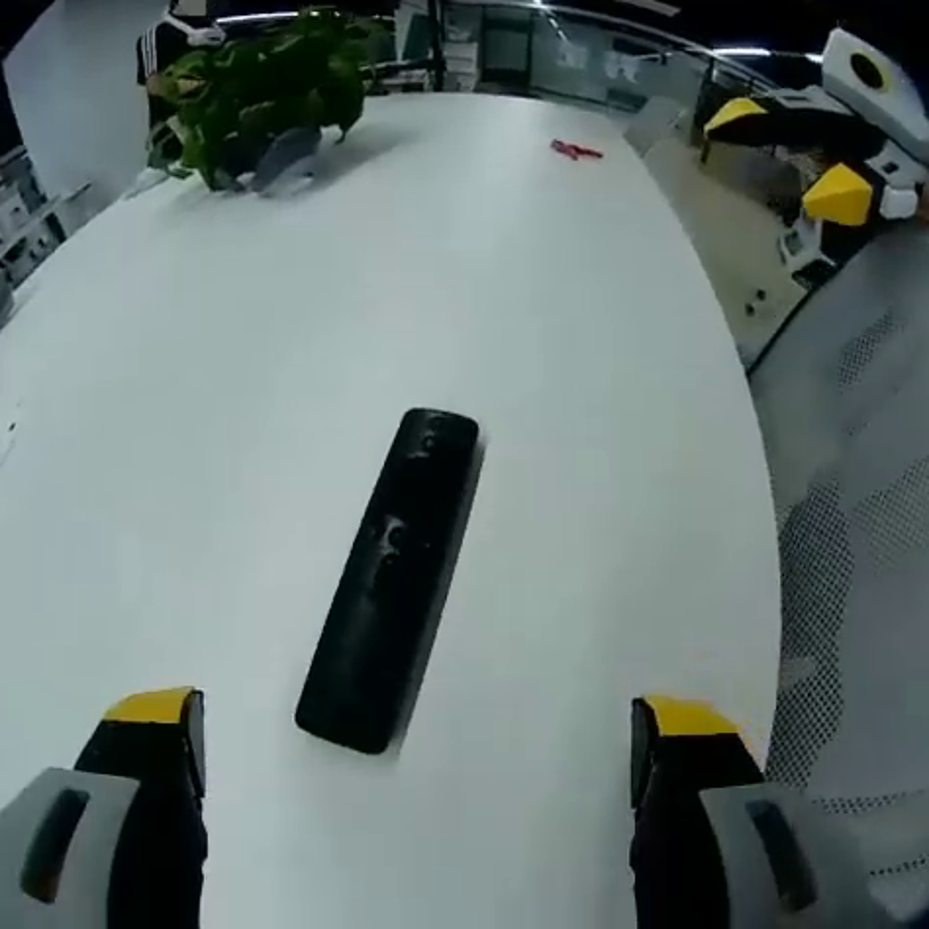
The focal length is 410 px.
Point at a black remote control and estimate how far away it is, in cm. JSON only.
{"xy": [389, 585], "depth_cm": 16.1}
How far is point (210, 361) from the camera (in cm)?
25.1
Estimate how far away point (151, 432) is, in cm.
22.6
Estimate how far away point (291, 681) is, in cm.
15.6
